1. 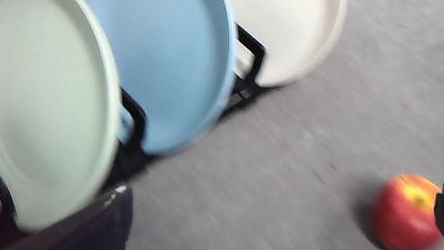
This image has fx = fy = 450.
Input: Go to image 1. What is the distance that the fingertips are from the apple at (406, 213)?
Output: About 0.312 meters.
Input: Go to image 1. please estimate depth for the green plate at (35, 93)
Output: About 0.386 meters.
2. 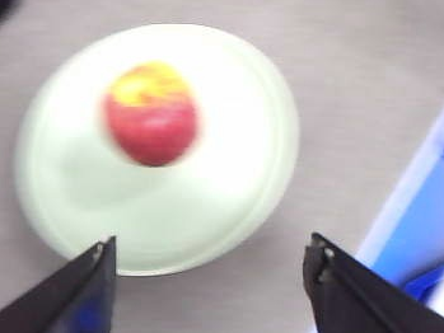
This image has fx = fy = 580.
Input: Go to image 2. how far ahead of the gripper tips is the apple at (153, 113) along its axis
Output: About 0.172 meters.
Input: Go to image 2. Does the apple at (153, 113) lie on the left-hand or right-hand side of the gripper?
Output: Left.
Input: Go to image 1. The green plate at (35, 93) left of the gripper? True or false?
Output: True.
